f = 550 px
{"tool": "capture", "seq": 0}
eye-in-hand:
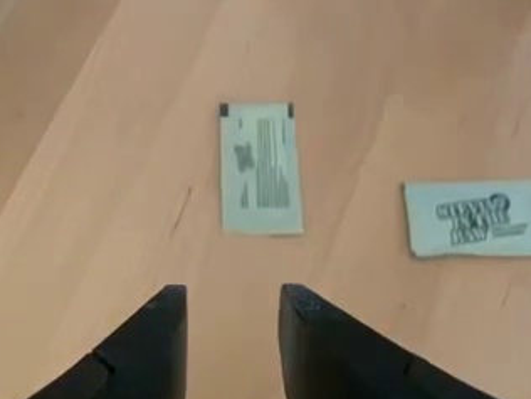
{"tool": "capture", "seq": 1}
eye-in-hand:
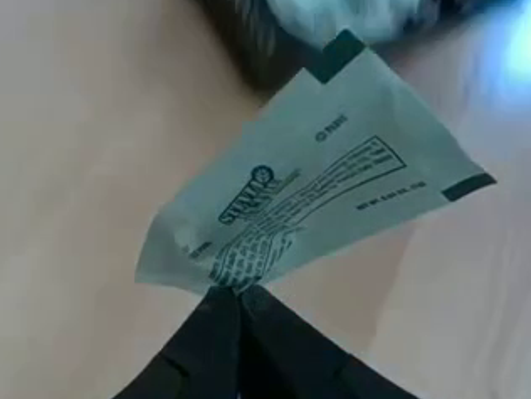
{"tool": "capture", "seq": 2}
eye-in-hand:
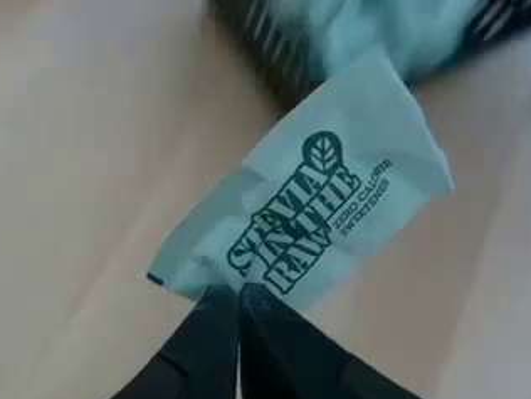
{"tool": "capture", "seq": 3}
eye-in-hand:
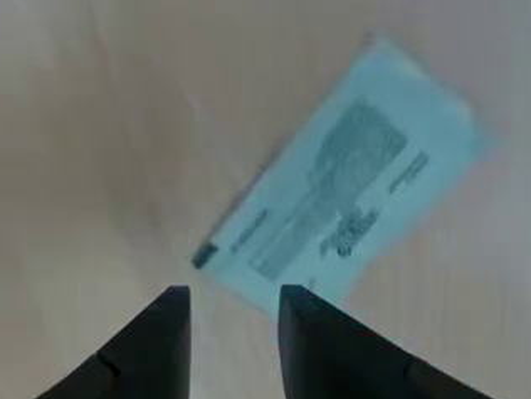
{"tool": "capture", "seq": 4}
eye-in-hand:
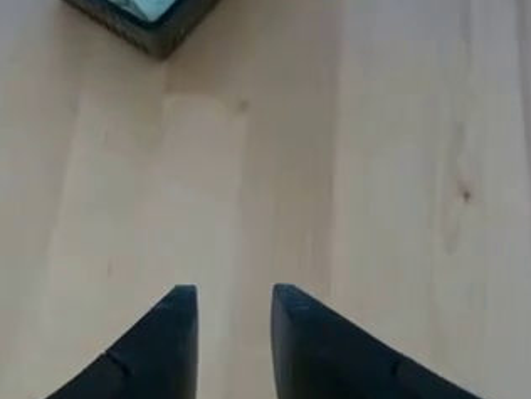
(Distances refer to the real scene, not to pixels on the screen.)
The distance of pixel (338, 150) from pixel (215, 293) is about 98 millimetres.
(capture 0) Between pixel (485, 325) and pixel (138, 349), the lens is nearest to pixel (138, 349).
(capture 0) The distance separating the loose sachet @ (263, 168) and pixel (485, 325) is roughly 114 millimetres.
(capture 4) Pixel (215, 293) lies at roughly 263 millimetres from the camera.
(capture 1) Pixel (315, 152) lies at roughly 99 millimetres from the camera.
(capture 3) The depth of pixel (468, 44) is 121 millimetres.
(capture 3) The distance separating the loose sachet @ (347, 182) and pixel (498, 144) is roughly 35 millimetres.
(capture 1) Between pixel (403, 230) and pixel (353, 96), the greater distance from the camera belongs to pixel (403, 230).
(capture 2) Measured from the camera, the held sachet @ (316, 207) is 112 millimetres away.
